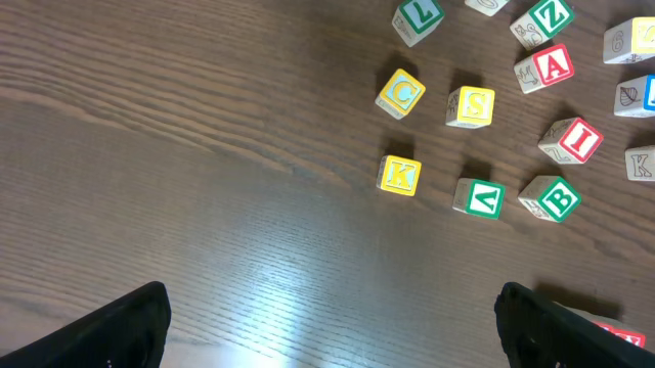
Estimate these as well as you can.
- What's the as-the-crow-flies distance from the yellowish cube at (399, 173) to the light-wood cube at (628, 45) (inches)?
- About 8.9 in, straight-line.
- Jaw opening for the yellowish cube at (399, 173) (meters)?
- Looks like 0.033 m.
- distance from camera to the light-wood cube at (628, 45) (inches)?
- 11.1 in or so.
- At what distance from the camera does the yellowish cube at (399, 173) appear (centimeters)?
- I'd say 28.5 cm.
